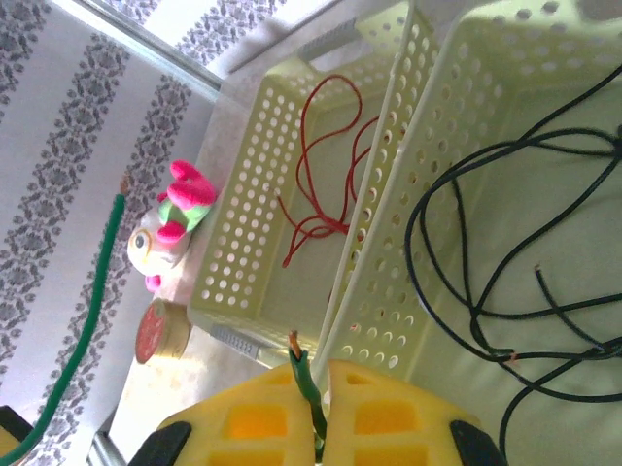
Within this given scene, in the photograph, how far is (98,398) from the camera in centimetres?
69.9

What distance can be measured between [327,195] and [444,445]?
1.186ft

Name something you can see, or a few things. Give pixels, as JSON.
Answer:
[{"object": "red cable", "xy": [304, 155]}]

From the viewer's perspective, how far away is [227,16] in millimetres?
639

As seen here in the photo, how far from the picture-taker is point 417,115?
0.240 meters

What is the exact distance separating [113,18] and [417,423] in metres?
0.852

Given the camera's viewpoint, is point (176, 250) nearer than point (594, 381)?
No

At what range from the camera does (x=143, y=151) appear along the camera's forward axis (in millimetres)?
753

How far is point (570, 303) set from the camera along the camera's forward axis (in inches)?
8.50

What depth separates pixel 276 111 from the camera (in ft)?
1.458

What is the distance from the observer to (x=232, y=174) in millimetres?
416

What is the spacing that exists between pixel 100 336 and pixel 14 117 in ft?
1.312

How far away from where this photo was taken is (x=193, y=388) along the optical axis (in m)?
0.493

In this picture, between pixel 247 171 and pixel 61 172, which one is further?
pixel 61 172

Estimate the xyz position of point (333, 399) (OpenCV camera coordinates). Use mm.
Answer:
(4, 30, 71)

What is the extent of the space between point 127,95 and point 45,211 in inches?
10.43

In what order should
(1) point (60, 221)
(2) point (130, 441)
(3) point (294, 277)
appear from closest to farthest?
(3) point (294, 277), (2) point (130, 441), (1) point (60, 221)

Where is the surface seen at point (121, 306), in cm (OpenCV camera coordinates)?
(-36.2, 13.2, 72.7)
